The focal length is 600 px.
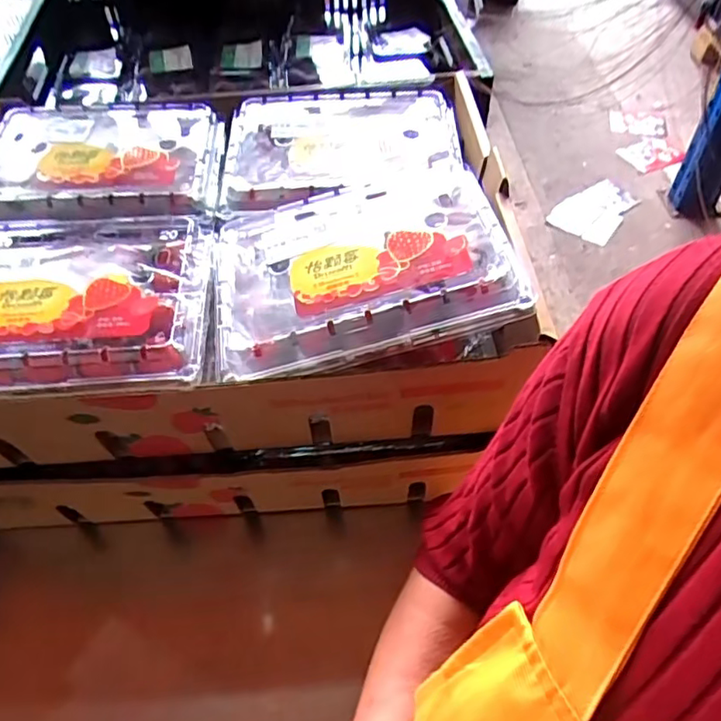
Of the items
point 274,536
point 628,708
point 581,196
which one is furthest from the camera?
point 581,196

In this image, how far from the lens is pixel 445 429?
496 mm

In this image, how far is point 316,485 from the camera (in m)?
0.54

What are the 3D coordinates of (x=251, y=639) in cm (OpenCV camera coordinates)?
(-9.5, 24.5, 52.2)

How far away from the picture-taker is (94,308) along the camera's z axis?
45.5 centimetres

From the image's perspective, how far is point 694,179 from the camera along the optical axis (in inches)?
72.73

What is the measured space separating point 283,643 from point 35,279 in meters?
0.36

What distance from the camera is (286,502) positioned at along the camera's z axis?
57.6 cm

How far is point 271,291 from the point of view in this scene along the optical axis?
18.47 inches

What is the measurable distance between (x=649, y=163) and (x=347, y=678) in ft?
6.94

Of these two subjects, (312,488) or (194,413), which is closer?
(194,413)

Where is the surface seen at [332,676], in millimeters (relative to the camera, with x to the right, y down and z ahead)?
(-24, 265, 500)

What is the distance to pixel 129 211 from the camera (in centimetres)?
54.6

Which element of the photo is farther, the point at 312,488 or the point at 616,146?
the point at 616,146

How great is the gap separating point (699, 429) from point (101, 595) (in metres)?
0.56

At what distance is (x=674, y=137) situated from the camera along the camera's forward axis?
2.15m

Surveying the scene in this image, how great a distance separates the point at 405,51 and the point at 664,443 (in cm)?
87.8

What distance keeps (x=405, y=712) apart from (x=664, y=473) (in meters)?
0.22

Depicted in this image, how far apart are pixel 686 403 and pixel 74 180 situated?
1.813ft

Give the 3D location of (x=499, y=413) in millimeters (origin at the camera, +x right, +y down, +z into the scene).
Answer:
(112, 43, 480)

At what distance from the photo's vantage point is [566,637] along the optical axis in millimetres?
215

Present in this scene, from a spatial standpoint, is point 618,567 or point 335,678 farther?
point 335,678

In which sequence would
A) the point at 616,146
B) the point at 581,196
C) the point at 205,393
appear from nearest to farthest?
1. the point at 205,393
2. the point at 581,196
3. the point at 616,146
